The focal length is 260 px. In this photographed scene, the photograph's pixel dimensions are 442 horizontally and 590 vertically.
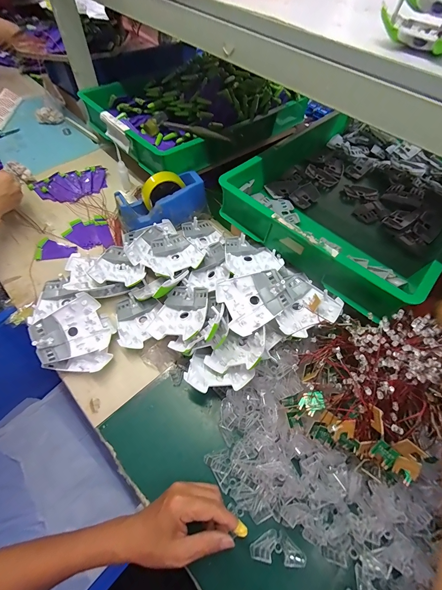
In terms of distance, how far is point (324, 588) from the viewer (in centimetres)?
31.2

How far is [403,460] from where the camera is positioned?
1.005ft

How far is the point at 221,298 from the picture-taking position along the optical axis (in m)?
0.43

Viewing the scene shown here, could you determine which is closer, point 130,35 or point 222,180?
point 222,180

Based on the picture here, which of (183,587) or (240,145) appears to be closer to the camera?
(183,587)

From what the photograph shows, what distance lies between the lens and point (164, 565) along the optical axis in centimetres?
28.0

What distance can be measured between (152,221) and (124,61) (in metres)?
0.52

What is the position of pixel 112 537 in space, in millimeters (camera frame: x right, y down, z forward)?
(-125, 278, 299)

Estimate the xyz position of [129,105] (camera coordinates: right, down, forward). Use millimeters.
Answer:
(-238, -494, 678)

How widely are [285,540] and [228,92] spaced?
874mm

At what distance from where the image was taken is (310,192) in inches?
21.86

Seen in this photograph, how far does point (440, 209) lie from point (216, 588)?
0.74 metres

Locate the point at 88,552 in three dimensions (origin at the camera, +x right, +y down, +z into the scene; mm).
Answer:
(-150, 291, 294)

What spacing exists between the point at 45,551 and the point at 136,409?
0.17m

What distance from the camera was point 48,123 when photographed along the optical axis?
82.7cm

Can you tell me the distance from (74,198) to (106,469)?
0.71 m

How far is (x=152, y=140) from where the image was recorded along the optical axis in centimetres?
64.4

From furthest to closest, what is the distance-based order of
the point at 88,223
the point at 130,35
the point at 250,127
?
the point at 130,35 → the point at 250,127 → the point at 88,223

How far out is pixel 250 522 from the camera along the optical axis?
0.35 meters

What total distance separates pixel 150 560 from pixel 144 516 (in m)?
0.04

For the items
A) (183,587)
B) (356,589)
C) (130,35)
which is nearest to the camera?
(356,589)

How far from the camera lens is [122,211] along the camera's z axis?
1.747ft

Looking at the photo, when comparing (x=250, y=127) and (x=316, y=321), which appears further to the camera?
(x=250, y=127)
